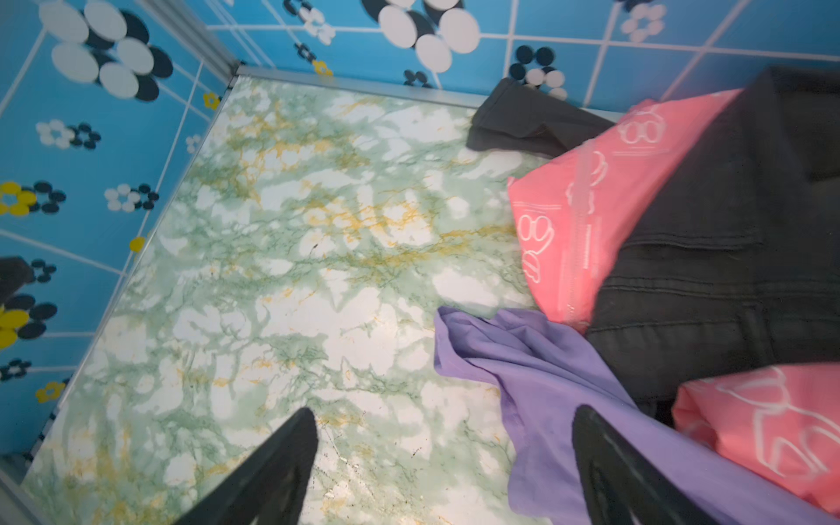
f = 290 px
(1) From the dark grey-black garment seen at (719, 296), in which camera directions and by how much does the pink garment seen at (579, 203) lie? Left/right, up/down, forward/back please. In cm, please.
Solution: left: 7.8 cm, up: 8.1 cm, forward: 7.0 cm
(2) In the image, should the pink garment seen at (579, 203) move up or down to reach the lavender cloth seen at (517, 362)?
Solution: down
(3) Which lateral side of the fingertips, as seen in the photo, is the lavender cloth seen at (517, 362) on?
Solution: right
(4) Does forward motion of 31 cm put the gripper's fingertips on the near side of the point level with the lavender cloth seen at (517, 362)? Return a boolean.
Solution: false
